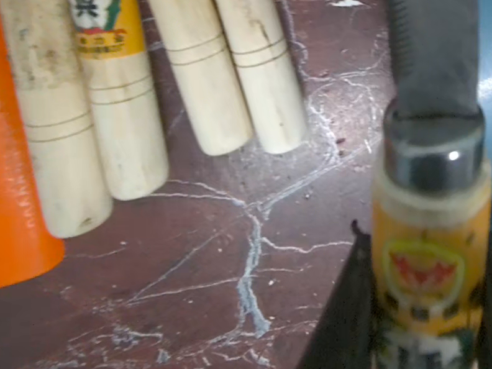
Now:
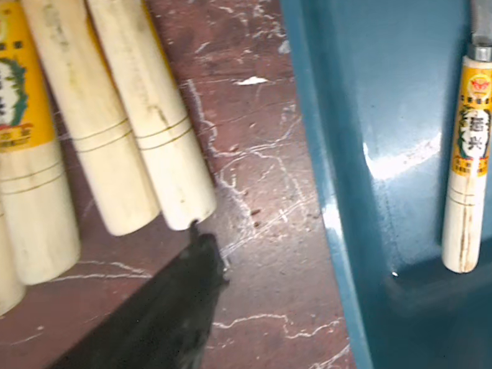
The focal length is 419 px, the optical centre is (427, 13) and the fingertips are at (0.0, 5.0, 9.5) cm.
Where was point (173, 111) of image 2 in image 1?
[273, 27]
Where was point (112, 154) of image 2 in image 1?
[209, 70]
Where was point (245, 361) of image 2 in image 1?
[321, 285]
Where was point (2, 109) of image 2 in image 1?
[95, 11]
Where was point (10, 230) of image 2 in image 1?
[102, 143]
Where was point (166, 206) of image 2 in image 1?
[262, 129]
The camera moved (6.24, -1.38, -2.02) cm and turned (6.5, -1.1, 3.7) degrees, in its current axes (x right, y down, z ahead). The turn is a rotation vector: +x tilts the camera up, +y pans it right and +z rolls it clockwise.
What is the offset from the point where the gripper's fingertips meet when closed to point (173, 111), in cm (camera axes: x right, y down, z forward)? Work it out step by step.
In image 1: (273, 27)
Lens distortion: small
Corrected for the turn = (273, 27) rotated by (-6.5, 1.1, -3.7) degrees = (283, 84)
Disparity in x = 283 - 173 = 110 px
Pixels from centre = 283 - 427 = -144 px
Depth = (focal length × move right - pixels from centre × move ahead) / disparity = (419 × 6.24 - (-144) × (-2.02)) / 110 = (2614.56 - 290.88) / 110 = 2323.68 / 110 = 21.1 cm
Right of the camera ≈ -12.8 cm
Down from the camera ≈ 4.6 cm
Offset = (right, down, depth) - fingertips = (-12.8, 4.6, 21.1) - (0.0, 5.0, 9.5) = (-12.8, -0.4, 11.6) cm
Would closing now pinch that exact spot? no
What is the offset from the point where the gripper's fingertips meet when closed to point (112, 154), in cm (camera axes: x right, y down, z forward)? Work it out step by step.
In image 1: (209, 70)
Lens distortion: small
Corrected for the turn = (209, 70) rotated by (-6.5, 1.1, -3.7) degrees = (220, 133)
Disparity in x = 220 - 112 = 108 px
Pixels from centre = 220 - 427 = -207 px
Depth = (focal length × move right - pixels from centre × move ahead) / disparity = (419 × 6.24 - (-207) × (-2.02)) / 108 = (2614.56 - 418.14) / 108 = 2196.42 / 108 = 20.3 cm
Right of the camera ≈ -15.3 cm
Down from the camera ≈ 6.4 cm
Offset = (right, down, depth) - fingertips = (-15.3, 6.4, 20.3) - (0.0, 5.0, 9.5) = (-15.3, 1.4, 10.8) cm
Would closing now pinch that exact spot? no
